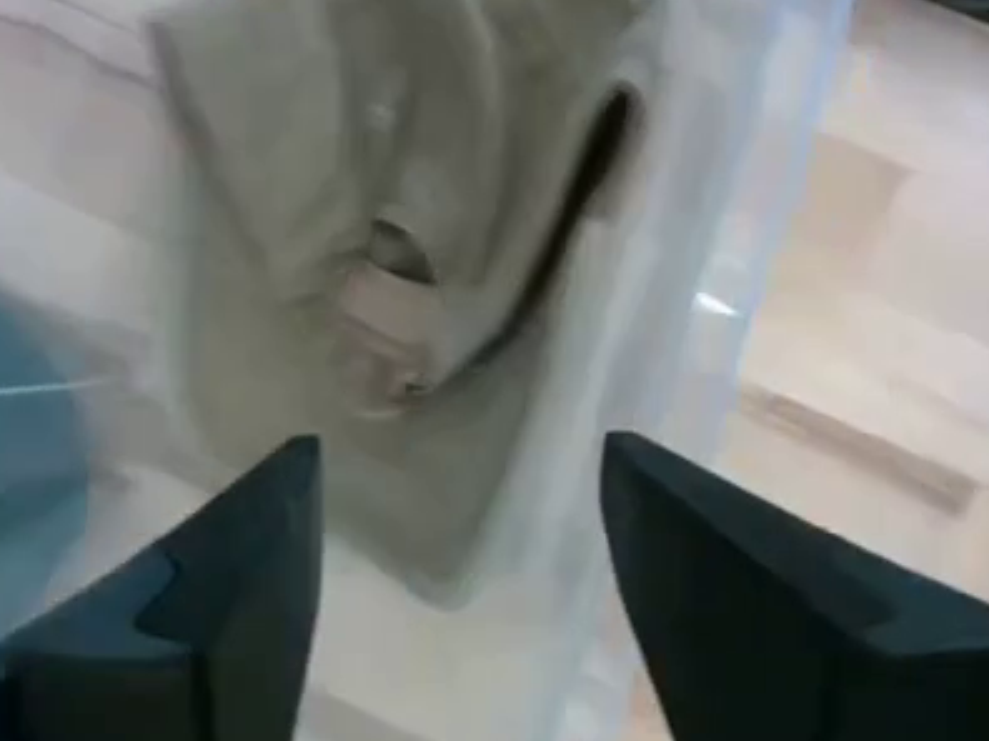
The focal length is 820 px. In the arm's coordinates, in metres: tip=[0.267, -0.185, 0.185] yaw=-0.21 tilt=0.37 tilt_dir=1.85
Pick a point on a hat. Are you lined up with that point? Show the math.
Hat: at (401, 246)
Spot straight below the gripper: (523, 375)
Error right in the picture ≈ -0.043 m
Error up in the picture ≈ 0.046 m
Picture right, in the arm's axes = (cos(yaw), sin(yaw)) = (cos(-0.21), sin(-0.21)) = (0.978, -0.208)
Picture up, in the arm's axes = (-sin(yaw), cos(yaw)) = (0.208, 0.978)
Move = error right × picture right + error up × picture up = -0.043 × (0.978, -0.208) + 0.046 × (0.208, 0.978) = (-0.032, 0.054) m
Goal = tip + move = (0.267, -0.185) + (-0.032, 0.054) = (0.235, -0.131) m
Distance to move = √((-0.032)² + 0.054²) = 0.063 m
Lined up (within 0.02 m)? 0.063 ≥ 0.02, so no
